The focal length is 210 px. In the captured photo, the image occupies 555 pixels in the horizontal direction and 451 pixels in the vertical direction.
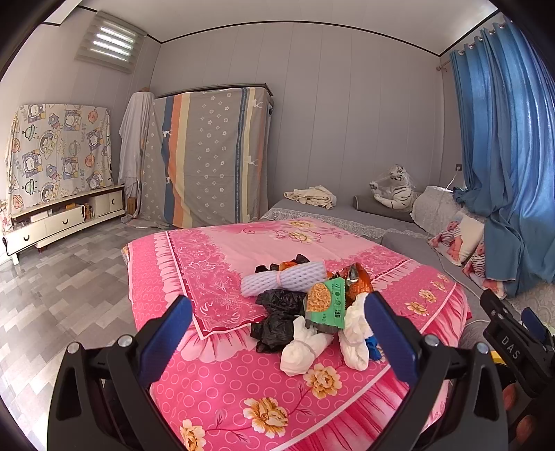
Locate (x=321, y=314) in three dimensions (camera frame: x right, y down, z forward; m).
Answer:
(0.051, 0.092, 0.235)

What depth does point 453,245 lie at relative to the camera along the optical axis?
1064 mm

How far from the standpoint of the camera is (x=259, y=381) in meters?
0.202

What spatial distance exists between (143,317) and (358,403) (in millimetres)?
358

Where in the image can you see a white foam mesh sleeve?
(283, 279)

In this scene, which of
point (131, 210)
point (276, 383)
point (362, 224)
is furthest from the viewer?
point (131, 210)

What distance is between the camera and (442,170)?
6.744 ft

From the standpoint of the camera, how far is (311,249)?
618mm

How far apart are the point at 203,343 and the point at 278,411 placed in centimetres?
13.6

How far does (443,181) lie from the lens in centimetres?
204.6

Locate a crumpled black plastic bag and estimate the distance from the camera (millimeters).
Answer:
(276, 314), 264 millimeters

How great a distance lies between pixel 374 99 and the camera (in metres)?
2.015

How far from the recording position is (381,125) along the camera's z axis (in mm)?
2103

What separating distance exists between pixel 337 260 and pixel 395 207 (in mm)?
1950

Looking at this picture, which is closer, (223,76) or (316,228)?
(316,228)

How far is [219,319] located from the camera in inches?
12.00

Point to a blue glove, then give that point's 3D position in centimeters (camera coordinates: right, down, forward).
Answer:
(372, 348), at (12.3, 14.5, 22.9)

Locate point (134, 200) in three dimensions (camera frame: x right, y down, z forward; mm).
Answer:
(-1952, -485, 2396)

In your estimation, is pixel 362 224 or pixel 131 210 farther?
pixel 131 210

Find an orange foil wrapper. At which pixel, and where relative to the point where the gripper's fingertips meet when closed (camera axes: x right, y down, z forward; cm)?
[361,283], offset (11.5, 3.0, 14.3)

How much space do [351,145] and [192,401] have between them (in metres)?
2.613

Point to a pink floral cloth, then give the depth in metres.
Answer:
(222, 250), 0.546 metres

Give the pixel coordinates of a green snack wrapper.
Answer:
(328, 304)
